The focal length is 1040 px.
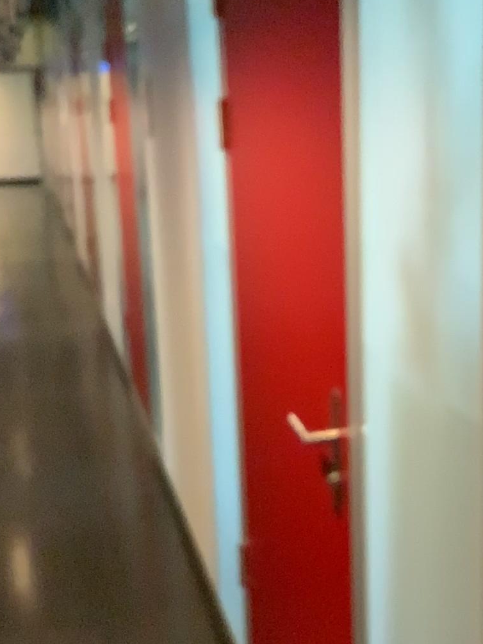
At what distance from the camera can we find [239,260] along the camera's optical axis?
2.40 m

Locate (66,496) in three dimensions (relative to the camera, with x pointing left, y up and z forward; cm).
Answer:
(73, -73, 445)

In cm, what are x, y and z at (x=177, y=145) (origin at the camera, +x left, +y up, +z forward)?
(19, 53, 314)

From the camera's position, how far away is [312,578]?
202 cm

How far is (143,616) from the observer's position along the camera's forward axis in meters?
3.38

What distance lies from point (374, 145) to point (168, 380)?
213 centimetres

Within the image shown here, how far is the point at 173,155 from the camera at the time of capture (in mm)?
3196

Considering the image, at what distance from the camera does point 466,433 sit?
1.22 metres

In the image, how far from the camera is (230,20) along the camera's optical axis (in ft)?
7.24

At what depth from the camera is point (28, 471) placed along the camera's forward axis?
477 centimetres

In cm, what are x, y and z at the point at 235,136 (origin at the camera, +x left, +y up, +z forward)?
(1, 41, 229)

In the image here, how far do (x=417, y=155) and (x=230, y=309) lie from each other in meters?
1.44

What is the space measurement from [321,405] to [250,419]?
1.95 ft

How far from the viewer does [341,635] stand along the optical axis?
1.85m

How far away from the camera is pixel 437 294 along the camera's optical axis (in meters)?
1.27
